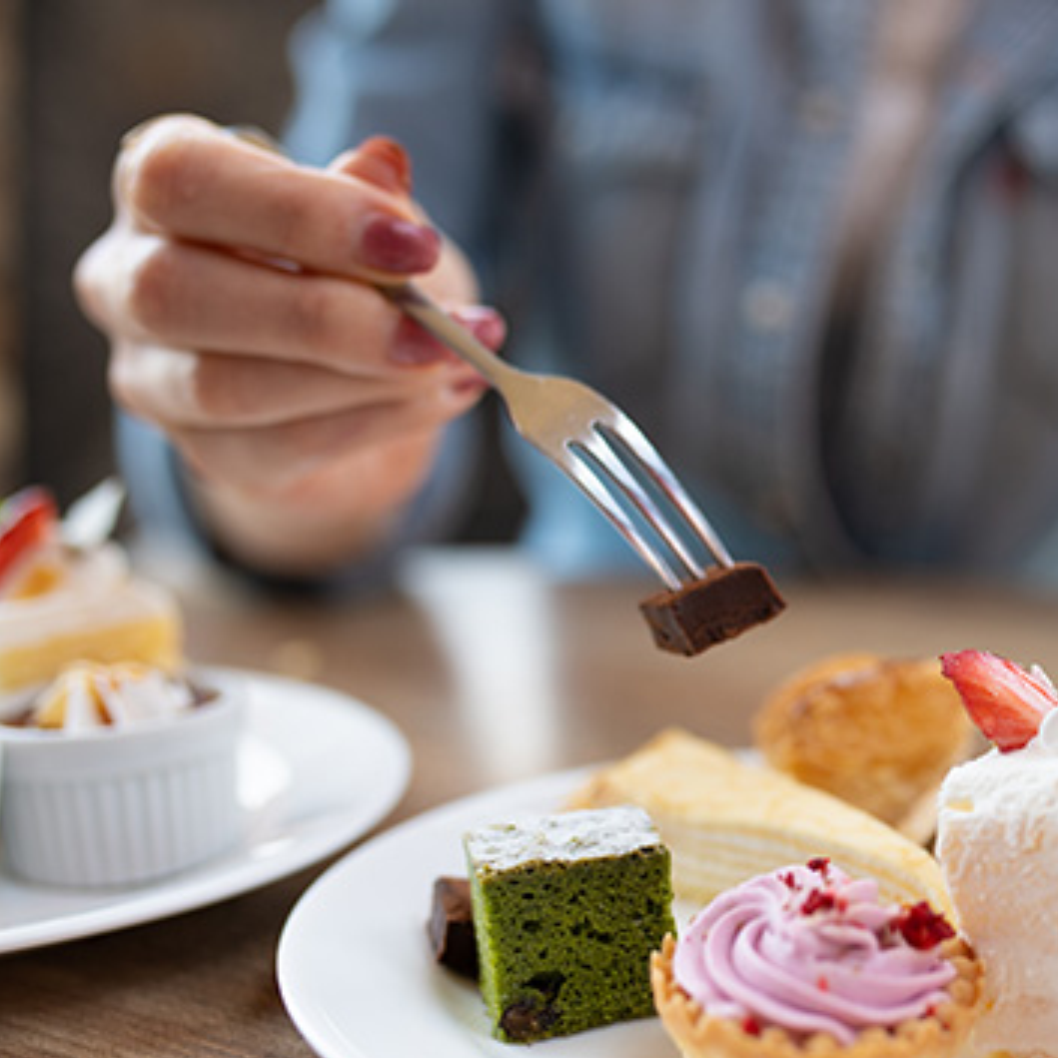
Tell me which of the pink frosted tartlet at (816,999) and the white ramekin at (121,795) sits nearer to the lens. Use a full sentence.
Between the white ramekin at (121,795) and the pink frosted tartlet at (816,999), the nearer to the camera turns out to be the pink frosted tartlet.
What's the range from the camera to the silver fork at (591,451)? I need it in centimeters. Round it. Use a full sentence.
The depth of the silver fork at (591,451) is 43 cm.
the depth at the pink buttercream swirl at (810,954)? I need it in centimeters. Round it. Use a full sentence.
Seen from the camera, the pink buttercream swirl at (810,954) lies at a depth of 36 cm.
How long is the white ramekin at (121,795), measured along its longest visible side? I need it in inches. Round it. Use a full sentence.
Tip to tip, the white ramekin at (121,795) measures about 2 in.
